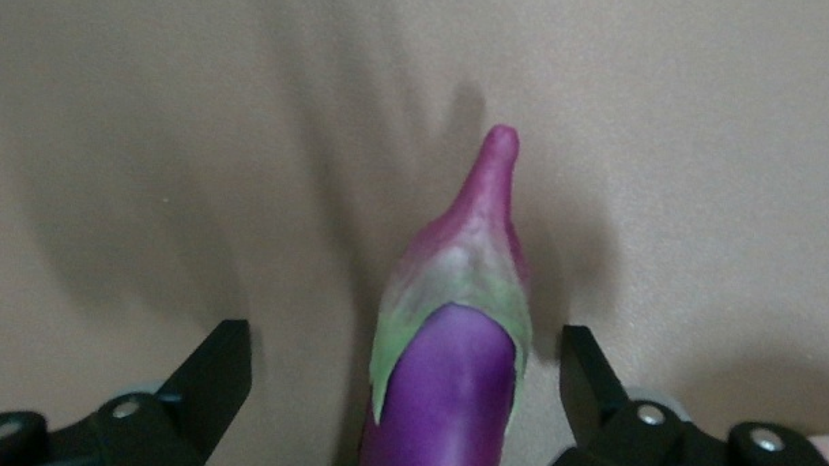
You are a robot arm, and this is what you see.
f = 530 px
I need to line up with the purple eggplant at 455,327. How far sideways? Best guess: 1.4 centimetres right.
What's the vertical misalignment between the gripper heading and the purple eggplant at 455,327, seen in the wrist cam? 3.0 centimetres up in the tool frame.
